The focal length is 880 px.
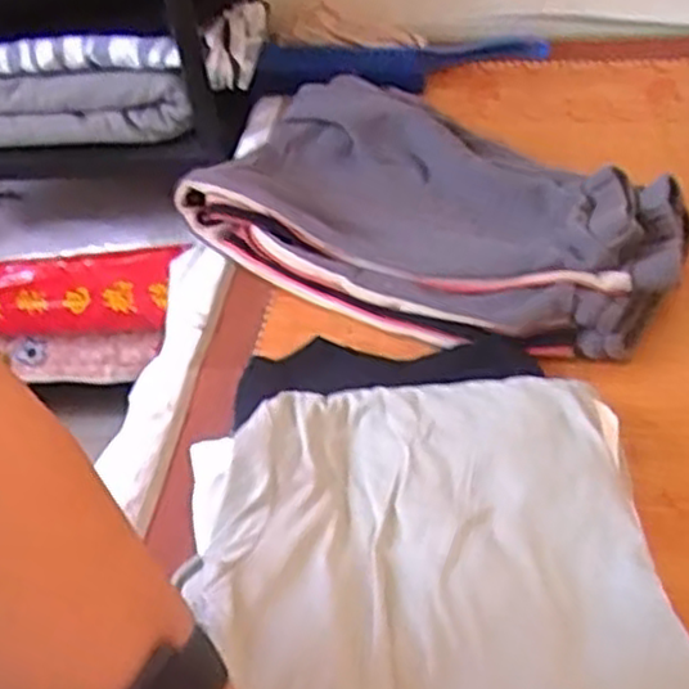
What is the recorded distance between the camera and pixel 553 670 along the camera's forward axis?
1.491 ft

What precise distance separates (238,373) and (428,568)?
0.26m

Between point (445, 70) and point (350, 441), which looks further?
point (445, 70)

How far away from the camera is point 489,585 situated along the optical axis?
0.49 m

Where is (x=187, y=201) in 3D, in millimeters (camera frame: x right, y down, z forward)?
(-144, -132, 812)

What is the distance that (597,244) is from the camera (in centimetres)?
64.0

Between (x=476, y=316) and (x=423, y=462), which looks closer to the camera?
(x=423, y=462)

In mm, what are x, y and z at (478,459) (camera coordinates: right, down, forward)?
(86, 73, 558)

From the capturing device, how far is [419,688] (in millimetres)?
463

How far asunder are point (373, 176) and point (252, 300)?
18.2 cm

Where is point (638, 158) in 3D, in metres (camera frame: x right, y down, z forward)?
(0.297, -0.188, 0.864)

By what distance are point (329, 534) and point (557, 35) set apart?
0.72 meters

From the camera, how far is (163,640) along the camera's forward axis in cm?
32.0

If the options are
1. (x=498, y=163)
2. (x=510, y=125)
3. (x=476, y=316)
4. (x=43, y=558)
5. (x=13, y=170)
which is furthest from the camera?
(x=13, y=170)

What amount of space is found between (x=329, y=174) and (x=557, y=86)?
267mm

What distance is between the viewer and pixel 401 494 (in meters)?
0.55

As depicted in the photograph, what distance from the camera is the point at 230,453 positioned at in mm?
573

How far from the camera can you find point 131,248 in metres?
1.10

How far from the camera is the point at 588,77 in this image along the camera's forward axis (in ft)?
3.07

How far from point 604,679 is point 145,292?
817mm

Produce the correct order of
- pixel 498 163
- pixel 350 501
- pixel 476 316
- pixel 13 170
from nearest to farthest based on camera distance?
pixel 350 501 → pixel 476 316 → pixel 498 163 → pixel 13 170

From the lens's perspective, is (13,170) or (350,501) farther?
(13,170)

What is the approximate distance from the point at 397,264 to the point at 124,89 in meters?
0.43
